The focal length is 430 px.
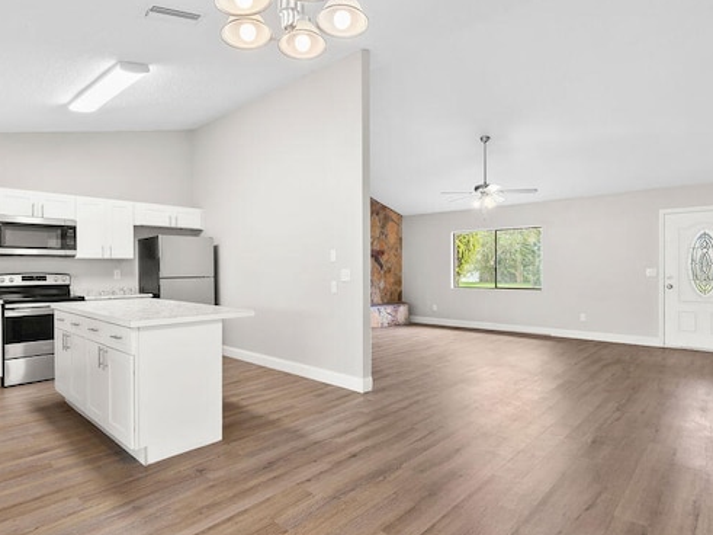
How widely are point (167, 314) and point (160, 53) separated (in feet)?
7.82

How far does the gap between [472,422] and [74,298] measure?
4.58 m

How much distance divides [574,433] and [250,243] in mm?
4017

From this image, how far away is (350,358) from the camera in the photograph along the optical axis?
427cm

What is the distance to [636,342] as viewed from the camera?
7.44 m

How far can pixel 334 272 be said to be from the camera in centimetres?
446

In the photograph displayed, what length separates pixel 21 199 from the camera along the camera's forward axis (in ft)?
14.7

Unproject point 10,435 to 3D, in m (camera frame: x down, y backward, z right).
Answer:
(1.21, -2.86, -2.50)

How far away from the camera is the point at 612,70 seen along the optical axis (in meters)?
4.72

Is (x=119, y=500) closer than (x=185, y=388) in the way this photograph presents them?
Yes

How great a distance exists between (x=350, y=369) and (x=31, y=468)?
8.76 ft

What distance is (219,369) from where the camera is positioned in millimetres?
2945

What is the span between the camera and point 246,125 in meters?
5.51

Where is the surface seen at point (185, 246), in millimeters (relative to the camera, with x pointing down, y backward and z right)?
(-281, -5628, -2335)

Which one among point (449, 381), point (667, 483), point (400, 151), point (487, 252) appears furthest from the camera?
point (487, 252)

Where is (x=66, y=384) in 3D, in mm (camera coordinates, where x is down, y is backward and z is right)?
(977, -3359, -2433)

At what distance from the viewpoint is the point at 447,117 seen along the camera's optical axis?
232 inches

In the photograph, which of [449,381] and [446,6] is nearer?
[446,6]

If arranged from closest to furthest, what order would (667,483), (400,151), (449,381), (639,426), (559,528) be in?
(559,528), (667,483), (639,426), (449,381), (400,151)

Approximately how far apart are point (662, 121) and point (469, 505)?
5.46 metres

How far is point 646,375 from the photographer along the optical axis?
516 centimetres

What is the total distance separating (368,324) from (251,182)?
2.53 meters

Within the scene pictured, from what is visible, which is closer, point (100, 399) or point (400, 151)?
point (100, 399)
